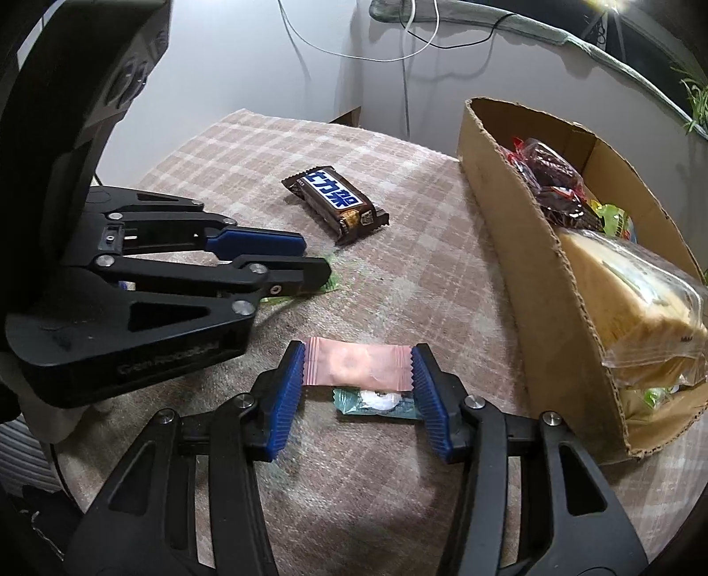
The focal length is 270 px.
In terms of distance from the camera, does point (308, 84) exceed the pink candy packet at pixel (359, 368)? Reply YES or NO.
YES
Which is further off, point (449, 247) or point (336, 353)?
point (449, 247)
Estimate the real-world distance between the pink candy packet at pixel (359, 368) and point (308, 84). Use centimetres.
about 55.0 cm
